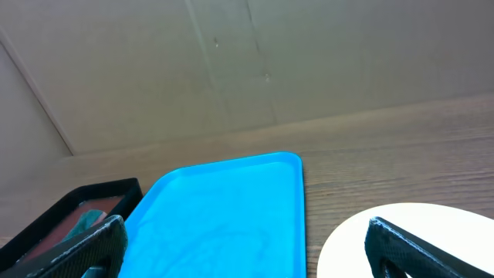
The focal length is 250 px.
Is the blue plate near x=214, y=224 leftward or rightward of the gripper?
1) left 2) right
1
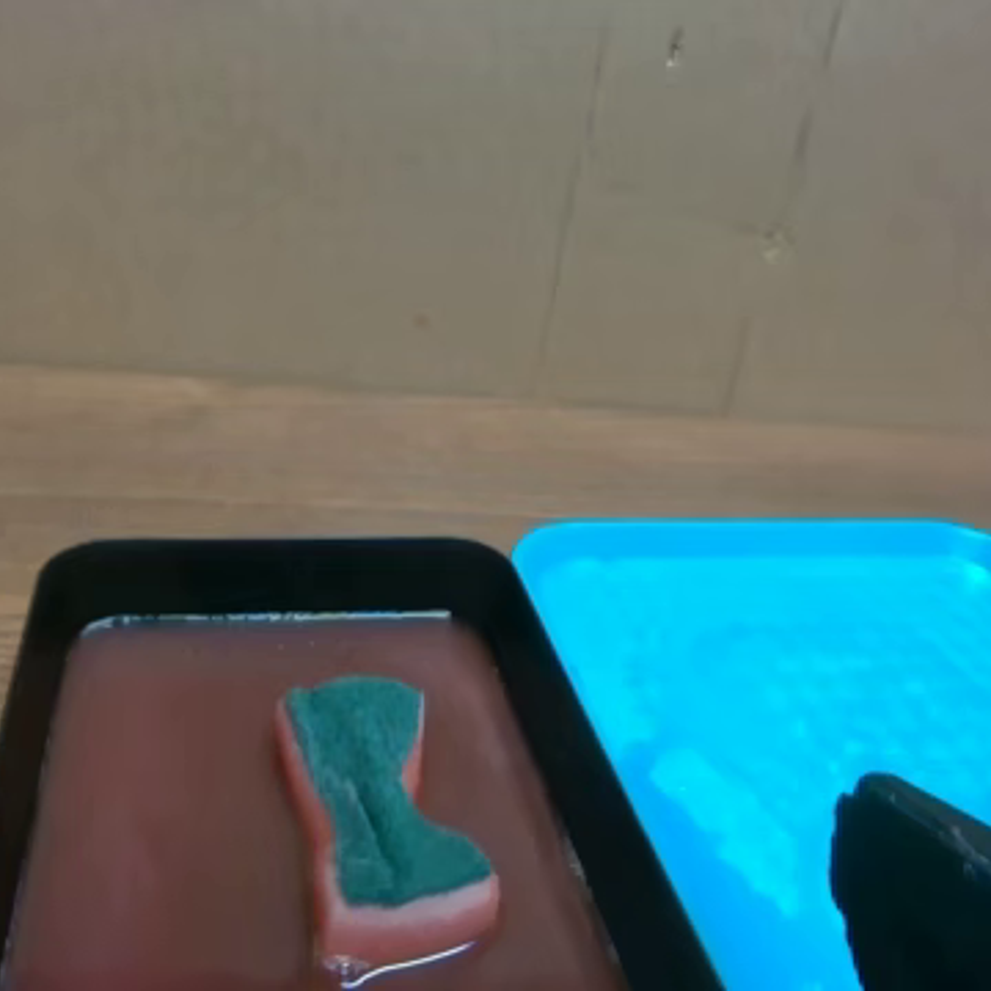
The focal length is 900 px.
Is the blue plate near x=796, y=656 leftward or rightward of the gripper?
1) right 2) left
1
